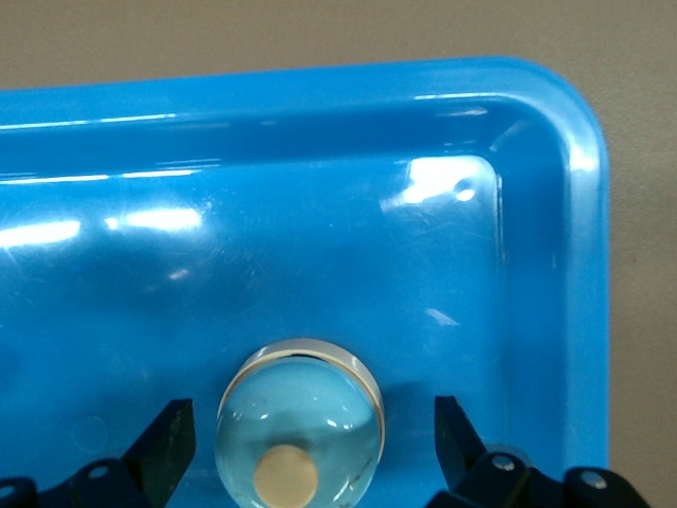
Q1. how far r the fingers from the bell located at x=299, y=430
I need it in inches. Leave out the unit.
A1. 1.3

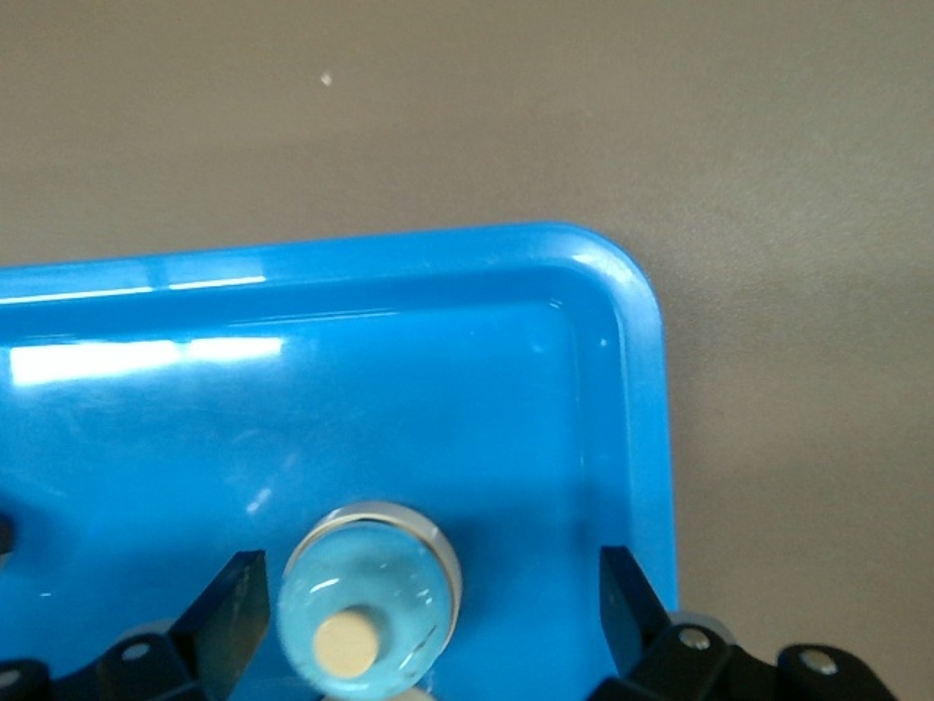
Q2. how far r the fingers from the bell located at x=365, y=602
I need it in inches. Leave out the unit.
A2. 1.4

